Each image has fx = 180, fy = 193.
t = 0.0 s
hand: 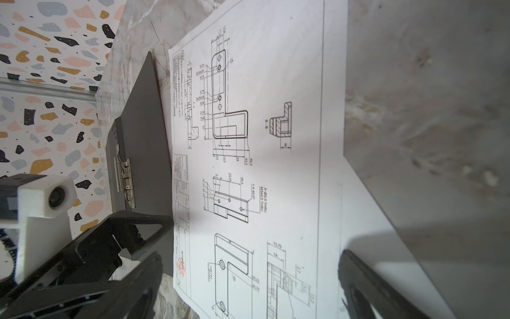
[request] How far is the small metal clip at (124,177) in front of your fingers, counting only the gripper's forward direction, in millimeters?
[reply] roughly 274 mm
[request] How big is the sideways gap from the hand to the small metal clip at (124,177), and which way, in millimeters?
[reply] left by 278 mm
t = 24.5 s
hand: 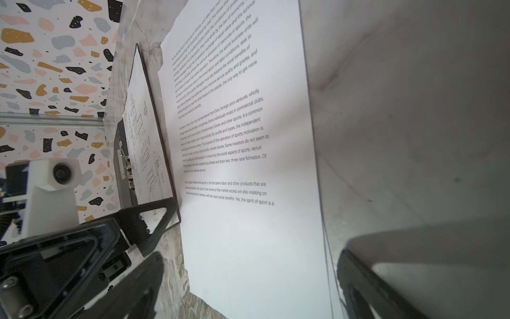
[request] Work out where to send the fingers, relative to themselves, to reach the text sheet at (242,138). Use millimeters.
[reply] left by 6 mm, up by 35 mm and forward by 75 mm
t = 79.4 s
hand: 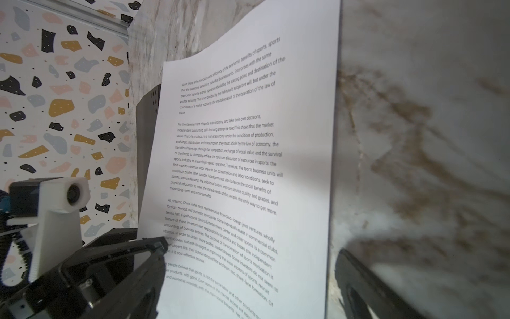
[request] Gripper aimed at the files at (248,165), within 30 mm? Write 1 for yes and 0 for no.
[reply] 1
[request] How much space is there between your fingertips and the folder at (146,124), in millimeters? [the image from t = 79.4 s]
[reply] roughly 366 mm
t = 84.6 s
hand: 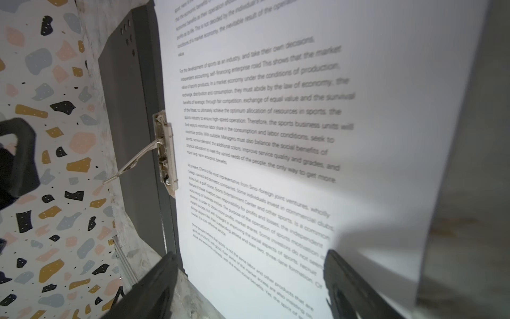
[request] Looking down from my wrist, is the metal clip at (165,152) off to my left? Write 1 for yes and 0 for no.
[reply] 1
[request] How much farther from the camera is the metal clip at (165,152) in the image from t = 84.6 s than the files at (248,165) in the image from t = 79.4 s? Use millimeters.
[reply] 60 mm
